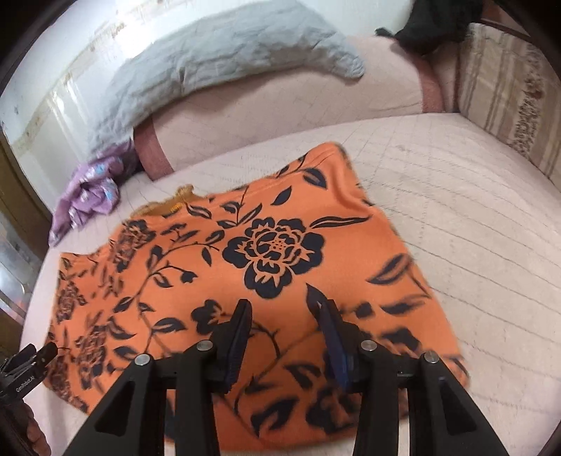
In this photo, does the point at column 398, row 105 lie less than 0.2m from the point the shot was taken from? no
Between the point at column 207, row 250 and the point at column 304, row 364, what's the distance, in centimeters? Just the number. 12.5
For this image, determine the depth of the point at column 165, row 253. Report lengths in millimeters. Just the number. 187
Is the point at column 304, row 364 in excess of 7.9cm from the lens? yes
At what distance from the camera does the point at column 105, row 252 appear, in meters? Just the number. 0.241
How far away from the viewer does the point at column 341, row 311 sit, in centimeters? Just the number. 12.9
